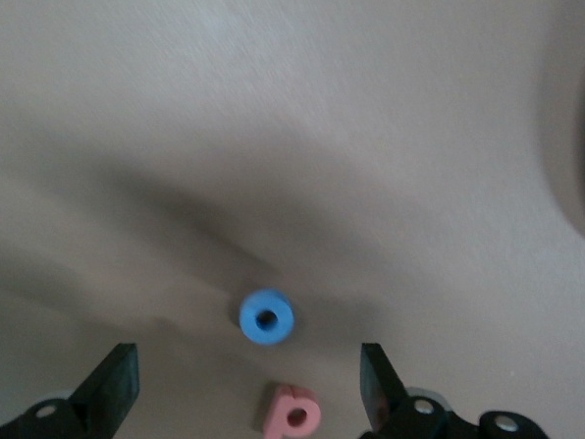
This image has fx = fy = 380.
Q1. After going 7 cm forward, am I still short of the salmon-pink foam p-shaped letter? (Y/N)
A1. N

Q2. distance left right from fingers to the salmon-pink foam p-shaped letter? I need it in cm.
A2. 2.1 cm to the right

